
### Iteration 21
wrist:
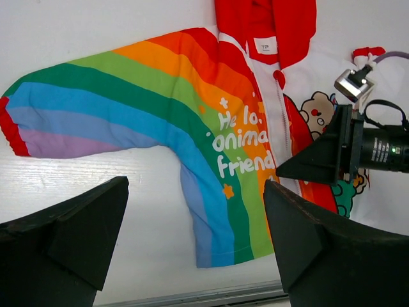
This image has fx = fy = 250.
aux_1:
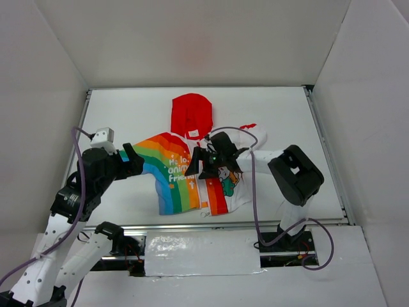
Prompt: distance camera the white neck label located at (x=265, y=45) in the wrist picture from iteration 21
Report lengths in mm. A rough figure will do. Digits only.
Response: 452

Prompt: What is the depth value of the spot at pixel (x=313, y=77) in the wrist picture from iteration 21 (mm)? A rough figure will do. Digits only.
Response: 450


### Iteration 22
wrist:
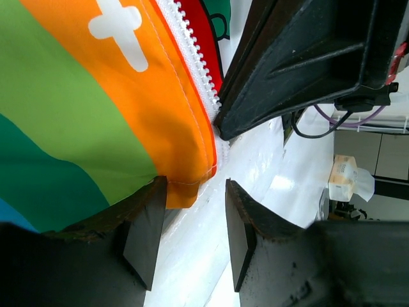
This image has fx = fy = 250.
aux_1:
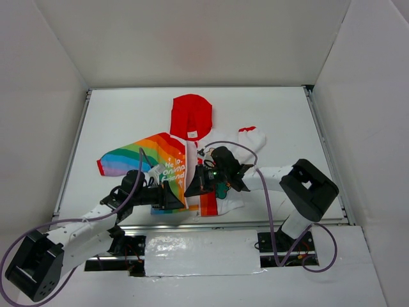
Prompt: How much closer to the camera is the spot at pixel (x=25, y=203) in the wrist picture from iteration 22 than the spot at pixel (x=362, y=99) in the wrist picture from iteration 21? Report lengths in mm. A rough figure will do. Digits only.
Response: 211

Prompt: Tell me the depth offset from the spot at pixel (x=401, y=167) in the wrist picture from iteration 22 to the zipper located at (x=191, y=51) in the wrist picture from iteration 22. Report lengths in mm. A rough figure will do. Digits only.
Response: -2890

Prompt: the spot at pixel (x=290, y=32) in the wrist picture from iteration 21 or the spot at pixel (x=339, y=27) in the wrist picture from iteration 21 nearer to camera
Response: spot at pixel (x=290, y=32) in the wrist picture from iteration 21

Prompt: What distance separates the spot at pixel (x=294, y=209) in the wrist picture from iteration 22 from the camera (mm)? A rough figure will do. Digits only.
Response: 580

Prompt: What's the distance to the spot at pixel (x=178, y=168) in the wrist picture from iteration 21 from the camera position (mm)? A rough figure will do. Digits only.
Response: 373

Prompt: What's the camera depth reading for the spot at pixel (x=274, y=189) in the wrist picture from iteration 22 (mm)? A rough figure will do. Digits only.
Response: 453

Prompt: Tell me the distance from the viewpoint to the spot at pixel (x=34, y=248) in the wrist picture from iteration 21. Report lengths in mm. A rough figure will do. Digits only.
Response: 70

